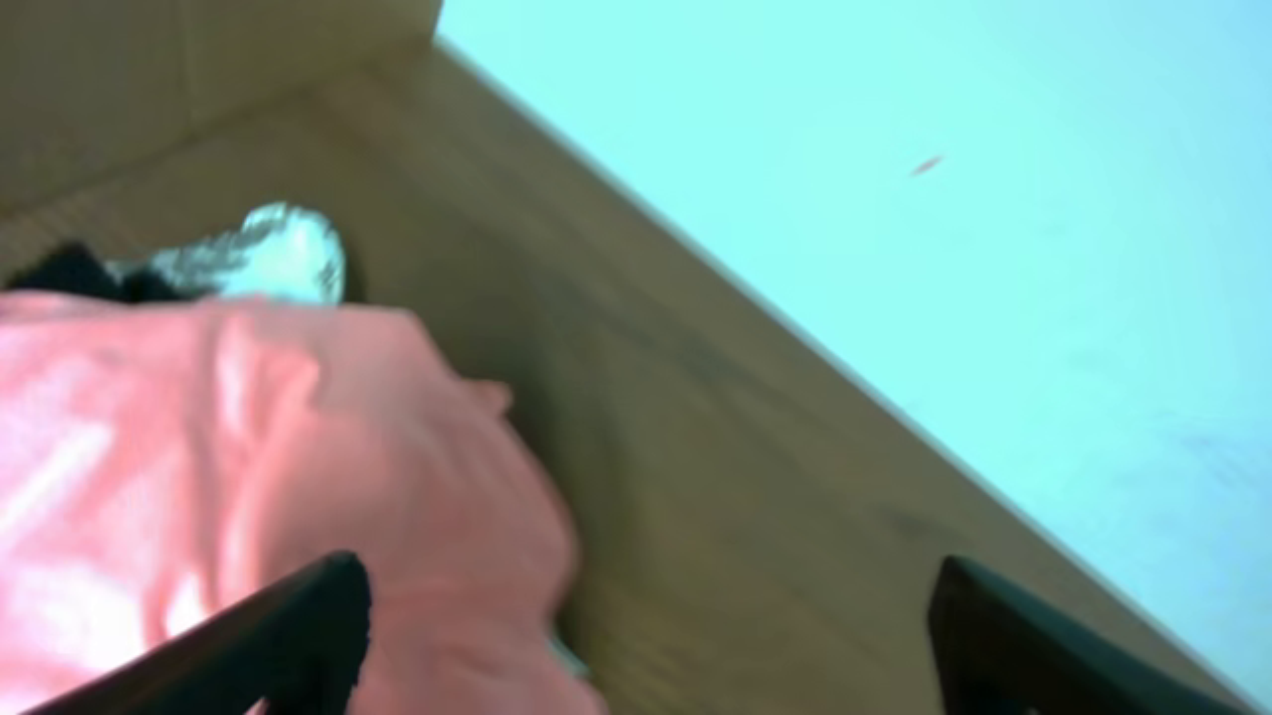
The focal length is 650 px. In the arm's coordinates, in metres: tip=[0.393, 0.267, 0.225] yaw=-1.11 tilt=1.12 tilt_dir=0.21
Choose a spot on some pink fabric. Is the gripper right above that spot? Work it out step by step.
Pink fabric: at (241, 437)
Where the gripper would land: (431, 694)
Offset right in the image ~ -0.071 m
Offset up in the image ~ 0.063 m
Image right, in the arm's axes = (cos(yaw), sin(yaw)) = (cos(-1.11), sin(-1.11)) = (0.445, -0.896)
Image up, in the arm's axes = (-sin(yaw), cos(yaw)) = (0.896, 0.445)
Move = offset right * image right + offset up * image up = -0.071 * (0.445, -0.896) + 0.063 * (0.896, 0.445) = (0.025, 0.092) m
Target = tip + move = (0.393, 0.267) + (0.025, 0.092) = (0.418, 0.359) m
Distance to move = sqrt(0.025**2 + 0.092**2) = 0.095 m
Lined up (within 0.02 m)? 0.095 >= 0.02, so no
